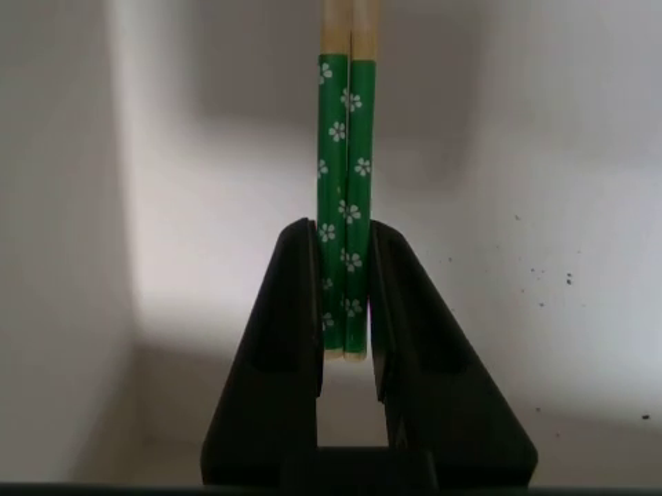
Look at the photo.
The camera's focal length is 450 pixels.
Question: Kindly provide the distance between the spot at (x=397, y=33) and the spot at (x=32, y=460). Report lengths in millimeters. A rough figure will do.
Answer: 196

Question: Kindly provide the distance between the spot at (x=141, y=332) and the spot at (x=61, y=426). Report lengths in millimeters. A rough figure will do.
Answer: 52

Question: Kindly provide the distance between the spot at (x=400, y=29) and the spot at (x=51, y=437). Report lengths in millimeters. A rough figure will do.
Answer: 192

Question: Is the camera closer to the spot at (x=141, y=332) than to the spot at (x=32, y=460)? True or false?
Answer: False

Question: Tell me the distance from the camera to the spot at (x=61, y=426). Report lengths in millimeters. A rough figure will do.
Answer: 164

